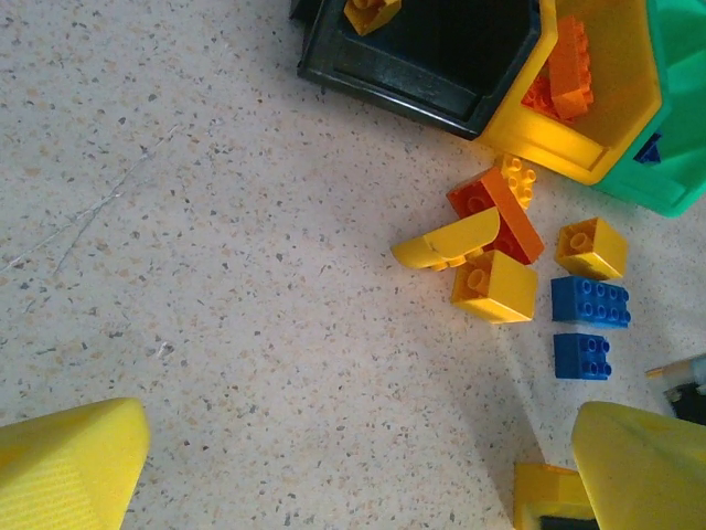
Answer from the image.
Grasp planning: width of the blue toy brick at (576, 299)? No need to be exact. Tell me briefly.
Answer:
Something like 0.03 m.
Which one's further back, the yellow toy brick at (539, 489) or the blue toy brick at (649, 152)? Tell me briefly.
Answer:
The blue toy brick.
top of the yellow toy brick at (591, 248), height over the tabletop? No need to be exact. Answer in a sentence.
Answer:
Its top is 0.03 m up.
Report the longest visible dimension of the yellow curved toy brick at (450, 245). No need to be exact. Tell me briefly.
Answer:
Looks like 0.06 m.
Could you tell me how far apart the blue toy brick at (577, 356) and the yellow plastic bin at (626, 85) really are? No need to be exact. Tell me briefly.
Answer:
0.20 m
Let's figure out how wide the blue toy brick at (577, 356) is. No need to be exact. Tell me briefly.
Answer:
0.04 m or so.
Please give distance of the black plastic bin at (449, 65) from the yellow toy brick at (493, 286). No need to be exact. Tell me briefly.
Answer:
Roughly 0.15 m.
